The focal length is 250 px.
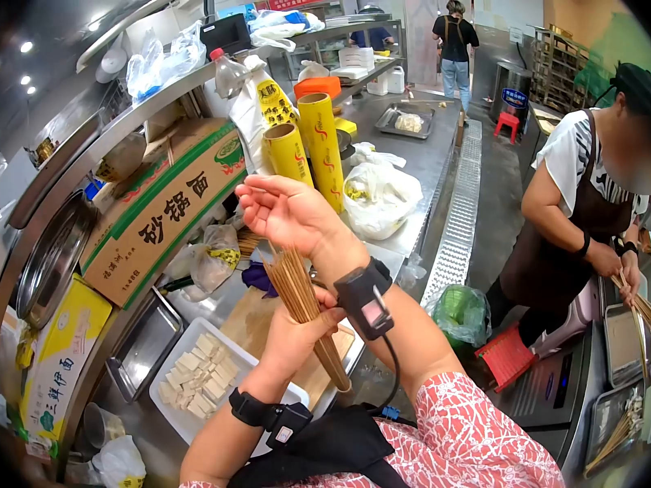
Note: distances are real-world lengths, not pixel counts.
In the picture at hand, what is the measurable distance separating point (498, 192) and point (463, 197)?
14.08 inches

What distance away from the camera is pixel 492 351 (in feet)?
3.010

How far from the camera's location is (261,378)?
24.1 cm

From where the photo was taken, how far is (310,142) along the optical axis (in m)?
0.650

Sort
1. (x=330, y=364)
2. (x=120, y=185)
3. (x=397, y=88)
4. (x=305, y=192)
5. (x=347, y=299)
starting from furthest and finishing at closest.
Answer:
(x=397, y=88) > (x=120, y=185) > (x=330, y=364) > (x=305, y=192) > (x=347, y=299)

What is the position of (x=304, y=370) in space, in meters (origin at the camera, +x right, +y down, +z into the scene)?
(-0.053, 0.318, 0.571)

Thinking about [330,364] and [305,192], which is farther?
[330,364]

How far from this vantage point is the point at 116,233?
1.115ft

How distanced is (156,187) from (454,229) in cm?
199.2

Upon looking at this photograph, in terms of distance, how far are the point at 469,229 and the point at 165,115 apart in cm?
212.9

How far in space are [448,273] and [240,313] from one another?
1423mm

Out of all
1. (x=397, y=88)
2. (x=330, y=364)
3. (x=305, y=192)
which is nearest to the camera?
(x=305, y=192)

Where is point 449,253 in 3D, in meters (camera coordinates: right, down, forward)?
(0.917, 0.063, 1.690)

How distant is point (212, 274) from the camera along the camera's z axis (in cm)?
71.4

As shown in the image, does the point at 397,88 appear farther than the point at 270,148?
Yes

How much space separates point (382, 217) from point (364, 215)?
0.167 ft

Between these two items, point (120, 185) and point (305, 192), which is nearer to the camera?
point (305, 192)

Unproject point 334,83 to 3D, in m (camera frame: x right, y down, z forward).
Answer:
(0.031, -0.614, 0.816)

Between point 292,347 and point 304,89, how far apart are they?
952mm

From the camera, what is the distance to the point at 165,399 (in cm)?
42.9

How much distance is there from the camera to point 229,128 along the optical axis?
491 mm

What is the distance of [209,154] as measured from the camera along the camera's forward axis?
0.470m

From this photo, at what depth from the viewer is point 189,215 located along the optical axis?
0.483 m
